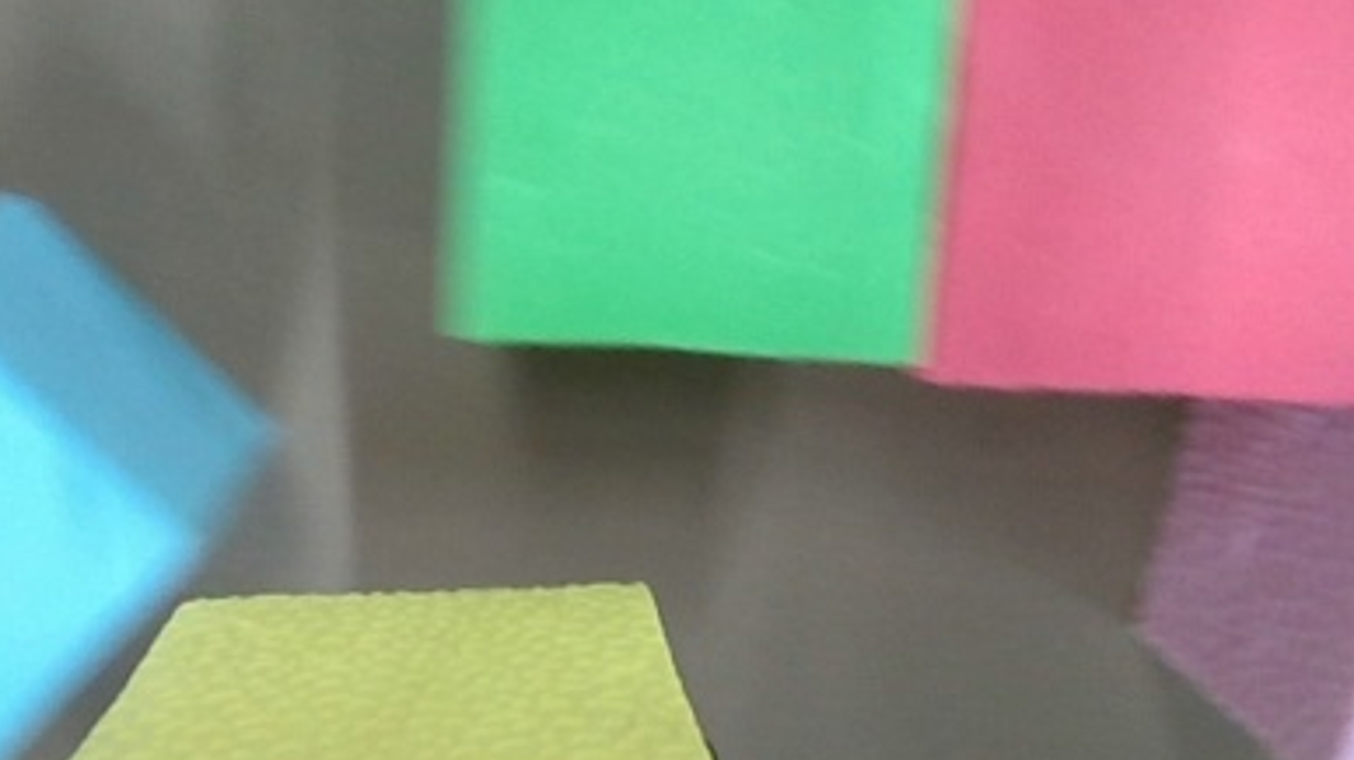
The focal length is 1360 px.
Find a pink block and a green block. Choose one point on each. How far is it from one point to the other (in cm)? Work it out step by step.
Pink block: at (1194, 75), depth ~ 16.8 cm
Green block: at (704, 47), depth ~ 16.8 cm
Gap across the image ~ 6.1 cm
Depth gap = 16.8 - 16.8 = 0.0 cm
Total distance = sqrt(gap across the image**2 + depth gap**2) = sqrt(6.1**2 + 0.0**2) = 6.1 cm
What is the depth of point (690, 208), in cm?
17.1
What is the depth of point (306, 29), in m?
0.23
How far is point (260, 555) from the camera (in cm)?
24.4
